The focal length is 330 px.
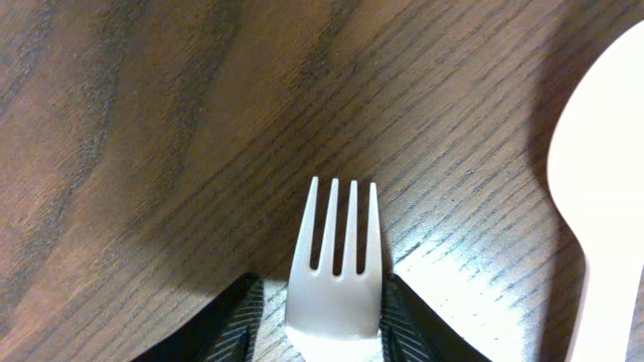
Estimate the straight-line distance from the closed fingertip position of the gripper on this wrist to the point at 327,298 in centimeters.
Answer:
0.9

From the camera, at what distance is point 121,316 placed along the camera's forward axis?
0.334 ft

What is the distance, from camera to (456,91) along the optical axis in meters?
0.082

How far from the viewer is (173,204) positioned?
0.299 ft

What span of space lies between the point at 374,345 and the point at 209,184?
0.213 feet

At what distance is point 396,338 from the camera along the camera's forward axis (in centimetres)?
7.5

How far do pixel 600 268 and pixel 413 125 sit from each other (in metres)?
0.065

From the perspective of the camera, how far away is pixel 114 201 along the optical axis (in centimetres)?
9.2

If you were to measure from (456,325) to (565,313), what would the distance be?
0.032m

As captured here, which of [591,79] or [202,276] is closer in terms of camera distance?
[591,79]

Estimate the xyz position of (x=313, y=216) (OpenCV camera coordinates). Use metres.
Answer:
(-0.002, 0.010, 0.089)

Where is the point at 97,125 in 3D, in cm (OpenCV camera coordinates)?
(-5.9, -1.4, 8.6)

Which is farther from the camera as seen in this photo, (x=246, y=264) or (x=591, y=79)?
(x=246, y=264)

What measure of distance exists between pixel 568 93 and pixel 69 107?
128 millimetres

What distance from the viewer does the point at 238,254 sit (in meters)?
0.095

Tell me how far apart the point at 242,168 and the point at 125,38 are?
43 mm

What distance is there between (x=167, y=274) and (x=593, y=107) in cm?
12.0

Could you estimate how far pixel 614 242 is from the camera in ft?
0.276

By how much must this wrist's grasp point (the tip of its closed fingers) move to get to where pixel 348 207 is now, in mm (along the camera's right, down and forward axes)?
(8, -27, -6)

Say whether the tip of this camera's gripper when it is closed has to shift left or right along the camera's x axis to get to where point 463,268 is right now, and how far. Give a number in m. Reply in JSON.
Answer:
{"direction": "right", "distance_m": 0.042}

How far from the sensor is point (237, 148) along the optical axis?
0.087m

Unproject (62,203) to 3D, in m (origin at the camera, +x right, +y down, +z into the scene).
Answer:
(-0.073, 0.007, 0.092)

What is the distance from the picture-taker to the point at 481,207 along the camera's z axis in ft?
0.294
